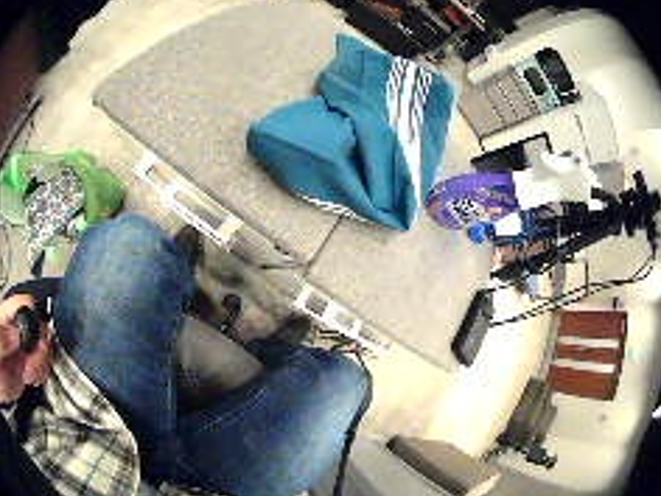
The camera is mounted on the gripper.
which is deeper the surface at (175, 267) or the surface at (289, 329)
surface at (289, 329)
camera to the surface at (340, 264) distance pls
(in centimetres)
25.1
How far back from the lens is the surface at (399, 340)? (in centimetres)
28.7
